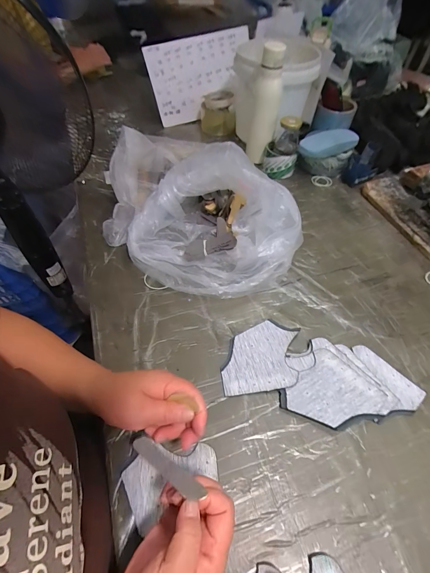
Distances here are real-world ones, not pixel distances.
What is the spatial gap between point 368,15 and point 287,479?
1.273 metres

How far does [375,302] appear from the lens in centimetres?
48.9

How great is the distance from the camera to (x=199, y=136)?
0.832 meters

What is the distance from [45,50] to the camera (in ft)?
1.610

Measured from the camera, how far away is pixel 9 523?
7.43 inches

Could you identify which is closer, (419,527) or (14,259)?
(419,527)

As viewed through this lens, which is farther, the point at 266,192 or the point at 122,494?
the point at 266,192

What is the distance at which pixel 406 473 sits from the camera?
0.338 metres

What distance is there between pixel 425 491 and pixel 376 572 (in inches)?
4.15

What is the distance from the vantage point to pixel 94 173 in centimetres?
68.9

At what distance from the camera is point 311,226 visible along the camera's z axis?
0.607 meters

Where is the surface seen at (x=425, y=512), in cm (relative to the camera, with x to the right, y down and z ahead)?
(23.8, 25.6, 31.5)

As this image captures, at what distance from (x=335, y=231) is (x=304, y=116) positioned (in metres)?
0.390

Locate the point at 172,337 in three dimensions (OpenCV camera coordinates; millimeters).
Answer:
(-67, 80, 438)

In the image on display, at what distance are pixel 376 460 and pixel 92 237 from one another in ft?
1.920

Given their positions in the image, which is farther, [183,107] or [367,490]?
[183,107]

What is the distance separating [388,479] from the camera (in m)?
0.335

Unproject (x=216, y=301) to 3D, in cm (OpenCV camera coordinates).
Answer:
(0.3, 2.7, 48.4)

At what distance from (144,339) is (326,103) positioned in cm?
74.5

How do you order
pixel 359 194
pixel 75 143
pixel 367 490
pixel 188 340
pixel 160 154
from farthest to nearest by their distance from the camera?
pixel 75 143
pixel 359 194
pixel 160 154
pixel 188 340
pixel 367 490

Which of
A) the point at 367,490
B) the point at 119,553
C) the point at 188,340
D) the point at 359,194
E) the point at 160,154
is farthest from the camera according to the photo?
the point at 359,194

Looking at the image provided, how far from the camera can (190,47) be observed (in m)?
0.792

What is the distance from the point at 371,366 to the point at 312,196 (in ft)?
1.391
